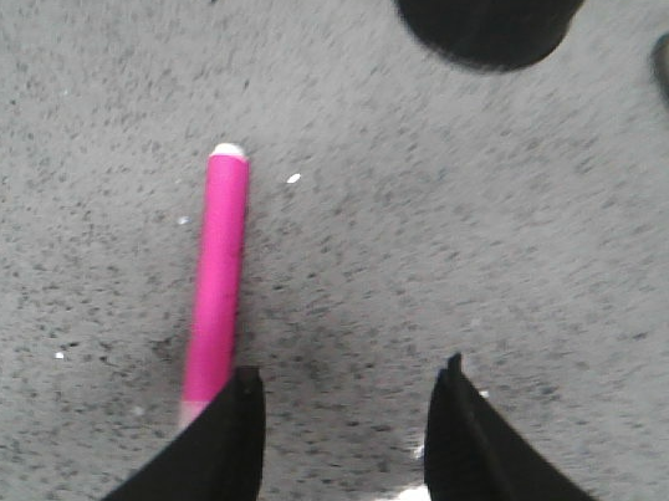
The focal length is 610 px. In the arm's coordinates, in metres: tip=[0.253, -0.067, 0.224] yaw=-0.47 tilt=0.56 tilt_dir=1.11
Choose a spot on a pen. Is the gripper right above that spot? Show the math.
Pen: pixel (214, 290)
Spot straight below the gripper: (340, 389)
Gap right in the image ≈ -0.048 m
Gap up in the image ≈ 0.035 m
Image right, in the arm's axes = (cos(yaw), sin(yaw)) = (cos(-0.47), sin(-0.47)) = (0.892, -0.453)
Image up, in the arm's axes = (-sin(yaw), cos(yaw)) = (0.453, 0.892)
Move = gap right * image right + gap up * image up = -0.048 * (0.892, -0.453) + 0.035 * (0.453, 0.892) = (-0.027, 0.053) m
Goal = tip + move = (0.253, -0.067) + (-0.027, 0.053) = (0.226, -0.014) m
Length of the move = sqrt((-0.027)^2 + 0.053^2) = 0.059 m
Lined up (within 0.02 m)? 0.059 >= 0.02, so no
